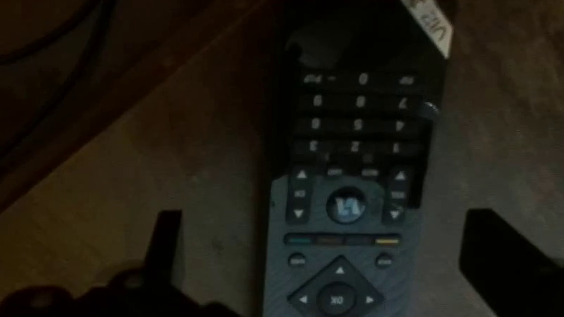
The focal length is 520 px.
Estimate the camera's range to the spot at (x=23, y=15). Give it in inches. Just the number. 11.3
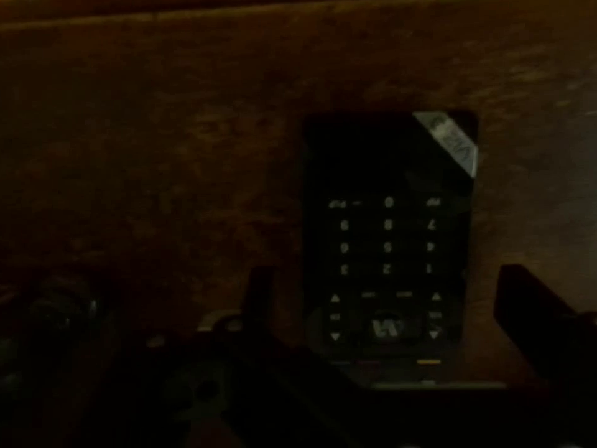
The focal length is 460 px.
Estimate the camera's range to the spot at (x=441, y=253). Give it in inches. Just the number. 5.8
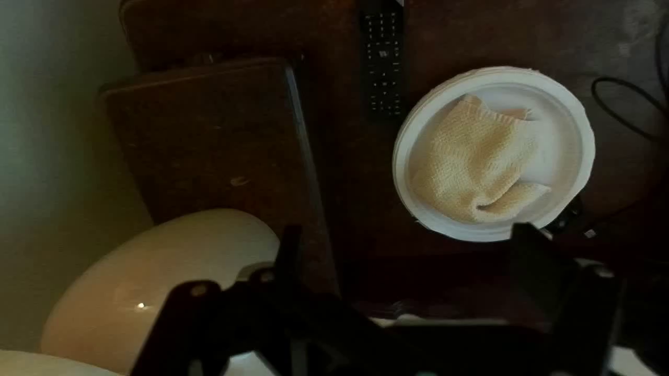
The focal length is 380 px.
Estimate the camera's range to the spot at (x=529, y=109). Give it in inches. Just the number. 19.5
